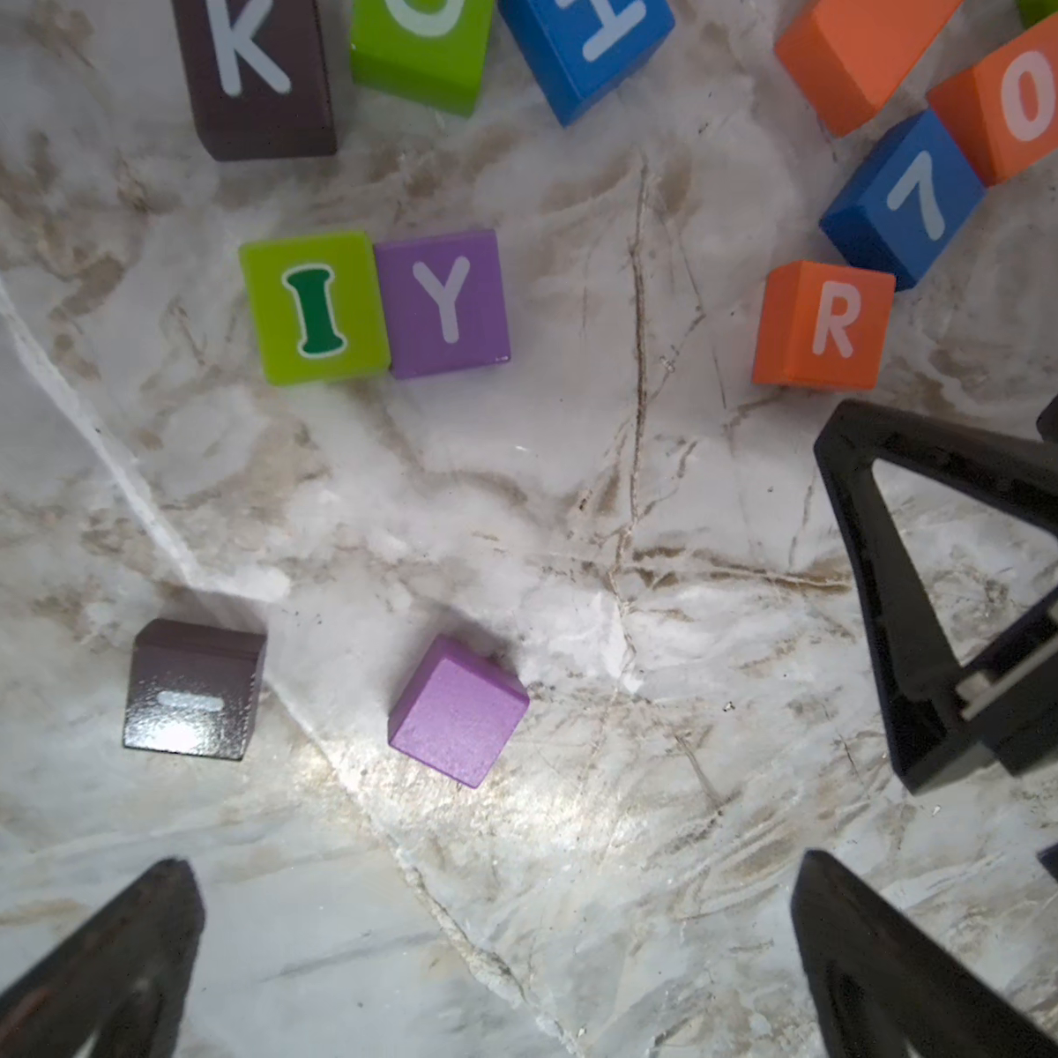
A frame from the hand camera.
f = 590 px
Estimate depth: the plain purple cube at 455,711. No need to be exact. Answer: Around 17 centimeters.
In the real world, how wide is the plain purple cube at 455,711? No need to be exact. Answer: Around 3 centimeters.
